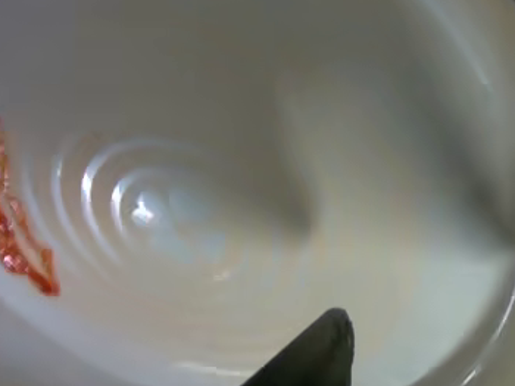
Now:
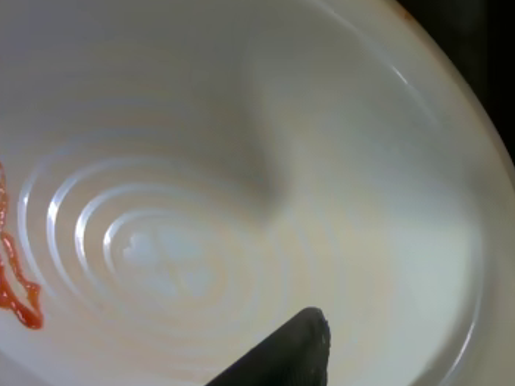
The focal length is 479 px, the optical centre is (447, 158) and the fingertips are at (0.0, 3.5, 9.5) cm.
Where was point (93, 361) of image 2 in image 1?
[113, 326]
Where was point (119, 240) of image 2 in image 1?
[128, 202]
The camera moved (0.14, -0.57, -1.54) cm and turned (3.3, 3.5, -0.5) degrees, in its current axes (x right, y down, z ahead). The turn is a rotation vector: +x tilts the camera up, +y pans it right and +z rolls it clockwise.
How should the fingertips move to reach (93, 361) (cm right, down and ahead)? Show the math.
In image 1: (113, 326)
Lens distortion: small
Corrected for the turn = (113, 326) rotated by (-3.3, -3.5, 0.5) degrees = (57, 363)
Parallax in x = 57 − 93 = -36 px
Pixels from centre = 57 − 447 = -390 px
Depth = (focal length × move right − pixels from centre × move ahead) / parallax = (479 × 0.14 − (-390) × (-1.54)) / (-36) = (67.06 − 600.6) / (-36) = -533.54 / (-36) = 14.8 cm
Right of the camera ≈ -11.1 cm
Down from the camera ≈ 6.4 cm
From the fingertips = (right, down, depth) − fingertips = (-11.1, 6.4, 14.8) − (0.0, 3.5, 9.5) = (-11.1, 2.9, 5.3) cm
Would the fingertips close on that exact spot? no
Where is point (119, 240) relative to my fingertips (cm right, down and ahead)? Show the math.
In image 1: (128, 202)
Lens distortion: small
Corrected for the turn = (128, 202) rotated by (-3.3, -3.5, 0.5) degrees = (81, 230)
Parallax in x = 81 − 119 = -38 px
Pixels from centre = 81 − 447 = -366 px
Depth = (focal length × move right − pixels from centre × move ahead) / parallax = (479 × 0.14 − (-366) × (-1.54)) / (-38) = (67.06 − 563.64) / (-38) = -496.58 / (-38) = 13.1 cm
Right of the camera = (x − centre x) × depth / focal length = (119 − 447) × 13.1 / 479 = -9.0 cm
Down from the camera = (y − centre y) × depth / focal length = (240 − 158) × 13.1 / 479 = 2.2 cm
From the fingertips = (right, down, depth) − fingertips = (-9.0, 2.2, 13.1) − (0.0, 3.5, 9.5) = (-9.0, -1.3, 3.6) cm
Would the fingertips close on that exact spot? no
